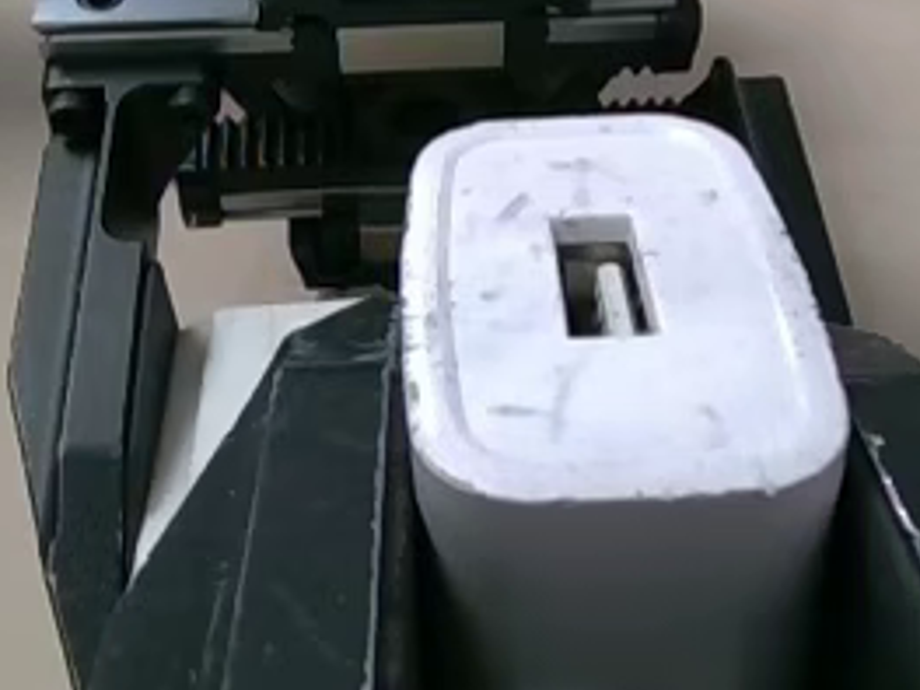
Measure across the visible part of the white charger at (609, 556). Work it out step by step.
Actual size ≈ 1.9 cm
Endpoints: (443, 569), (820, 541)
Size in pixels = sqrt((820 - 443)^2 + (569 - 541)^2) = 378 px
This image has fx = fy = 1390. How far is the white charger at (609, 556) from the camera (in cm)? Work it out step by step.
Distance from the camera = focal length * actual size / size in pixels = 1390 * 1.9 / 378 = 7.0 cm
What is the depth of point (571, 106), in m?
0.16
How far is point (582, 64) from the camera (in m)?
0.15
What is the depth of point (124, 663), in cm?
6.0
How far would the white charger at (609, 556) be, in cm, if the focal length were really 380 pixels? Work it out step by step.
Distance from the camera = focal length * actual size / size in pixels = 380 * 1.9 / 378 = 1.9 cm
